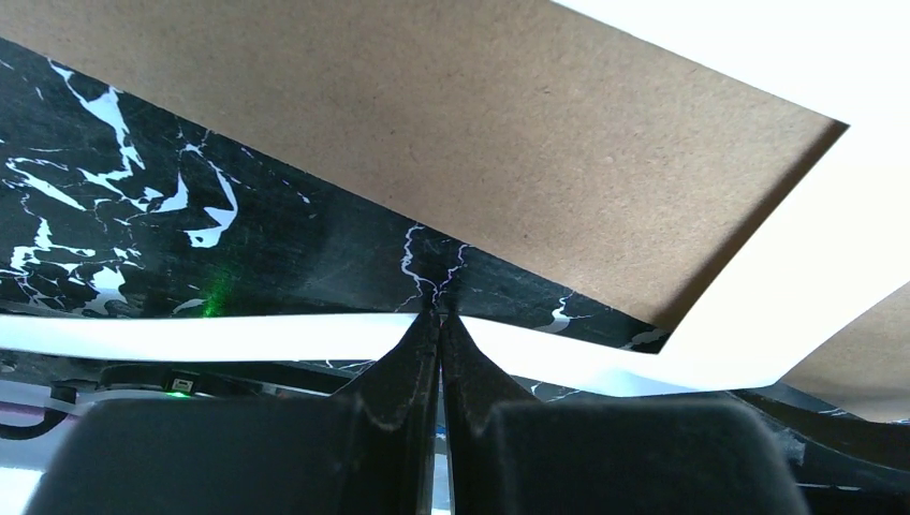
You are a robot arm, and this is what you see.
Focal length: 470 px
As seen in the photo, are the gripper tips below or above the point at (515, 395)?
The gripper tips appear above the point at (515, 395) in the photo.
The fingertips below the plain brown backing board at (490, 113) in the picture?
Yes.
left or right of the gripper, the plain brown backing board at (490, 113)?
The plain brown backing board at (490, 113)? right.
